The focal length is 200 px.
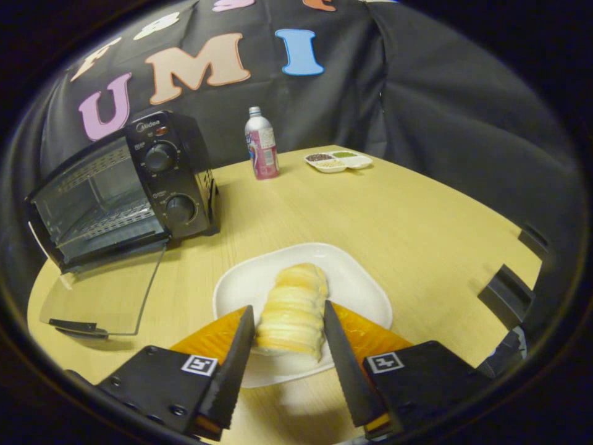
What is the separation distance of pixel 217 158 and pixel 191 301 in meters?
0.638

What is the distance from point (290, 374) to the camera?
0.102 metres

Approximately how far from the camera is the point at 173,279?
202 millimetres

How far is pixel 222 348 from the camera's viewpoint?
79 mm

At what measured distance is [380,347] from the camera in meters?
0.077

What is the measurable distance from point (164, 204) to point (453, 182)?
2.836ft

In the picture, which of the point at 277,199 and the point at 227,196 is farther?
the point at 227,196

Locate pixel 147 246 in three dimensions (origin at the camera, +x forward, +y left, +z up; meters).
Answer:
(0.229, 0.212, -0.037)

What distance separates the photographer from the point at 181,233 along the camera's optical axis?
24.7 cm

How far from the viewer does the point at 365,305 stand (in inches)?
6.01

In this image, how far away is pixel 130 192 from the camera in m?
0.340

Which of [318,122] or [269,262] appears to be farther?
[318,122]

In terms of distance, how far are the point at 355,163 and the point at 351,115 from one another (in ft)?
1.408

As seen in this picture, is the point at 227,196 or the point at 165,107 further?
the point at 165,107

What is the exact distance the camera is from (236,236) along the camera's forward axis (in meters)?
0.269

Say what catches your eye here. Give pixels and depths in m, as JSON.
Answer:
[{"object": "plate", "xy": [364, 290], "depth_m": 0.166}]

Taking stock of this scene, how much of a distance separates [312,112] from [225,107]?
318 millimetres

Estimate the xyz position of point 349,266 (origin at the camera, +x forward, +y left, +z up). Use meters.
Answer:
(0.193, -0.053, -0.049)
